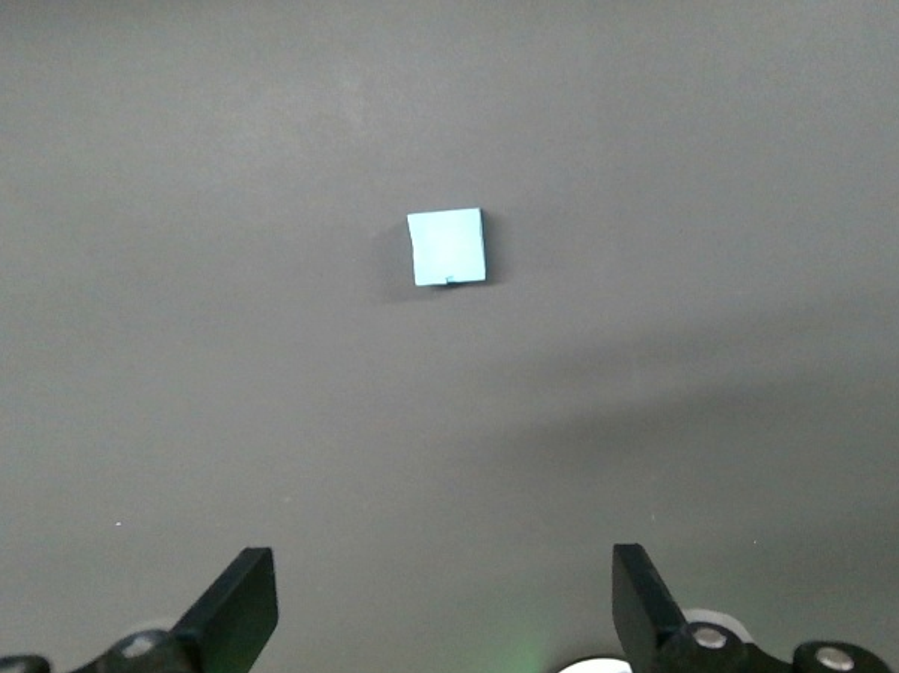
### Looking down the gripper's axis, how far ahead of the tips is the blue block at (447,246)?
337 mm

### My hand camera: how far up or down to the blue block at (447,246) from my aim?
132 mm up

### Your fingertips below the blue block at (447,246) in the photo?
yes

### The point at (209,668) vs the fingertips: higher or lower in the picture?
lower

